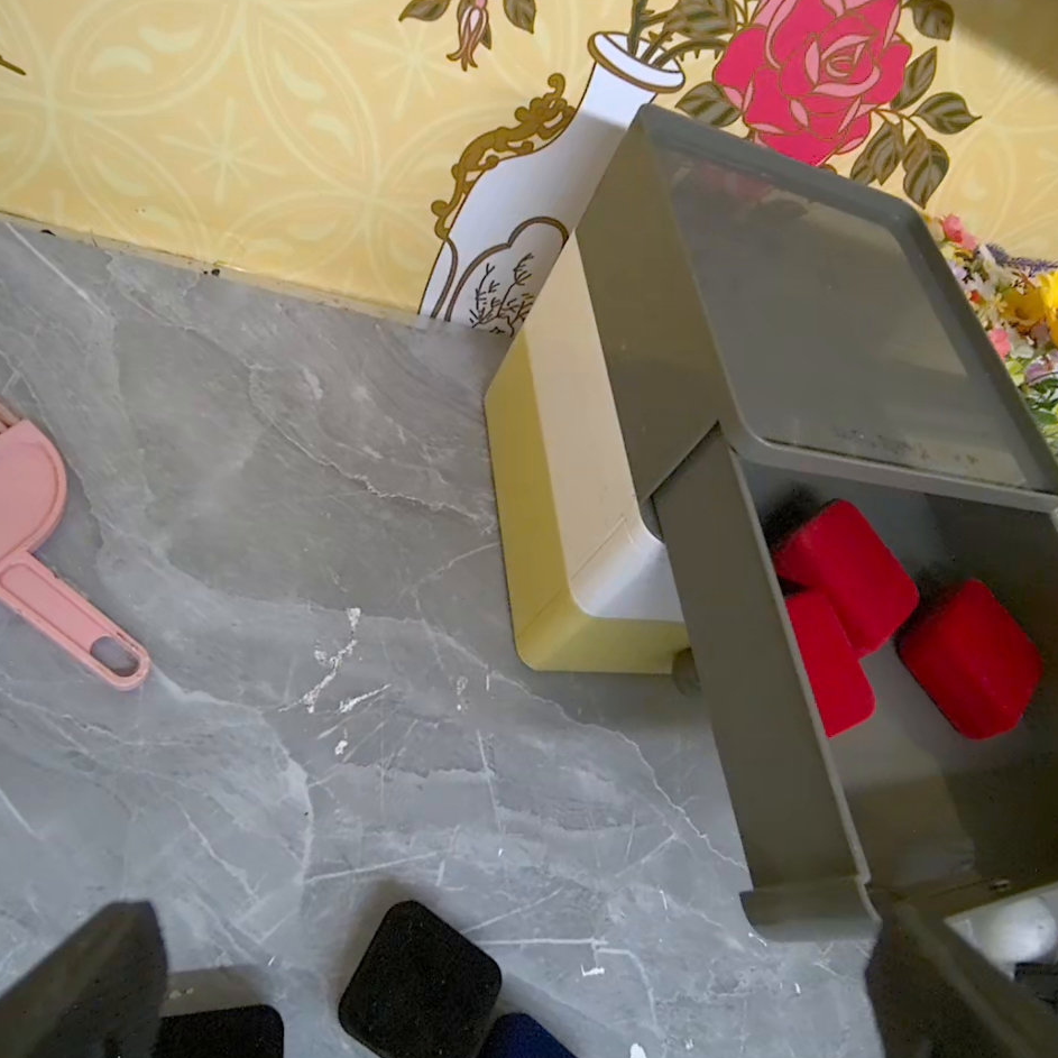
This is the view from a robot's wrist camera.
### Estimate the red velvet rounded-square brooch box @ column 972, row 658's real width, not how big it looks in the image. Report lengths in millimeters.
53 millimeters

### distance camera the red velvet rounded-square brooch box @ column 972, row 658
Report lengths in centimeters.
33.4 centimeters

